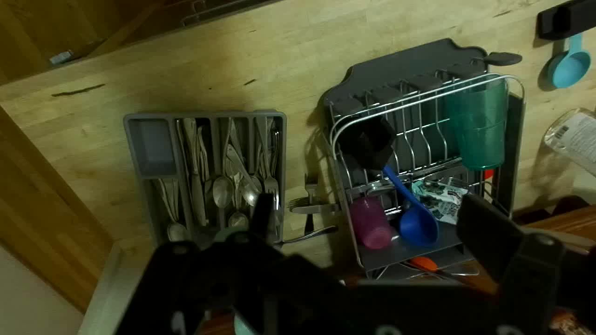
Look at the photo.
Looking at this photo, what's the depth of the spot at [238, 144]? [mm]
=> about 619 mm
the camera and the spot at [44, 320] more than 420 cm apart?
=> no
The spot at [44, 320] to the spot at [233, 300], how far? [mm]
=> about 2306 mm
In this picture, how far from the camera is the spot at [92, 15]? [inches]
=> about 50 in
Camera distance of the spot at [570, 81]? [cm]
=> about 65 cm
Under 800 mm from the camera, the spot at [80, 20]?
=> no
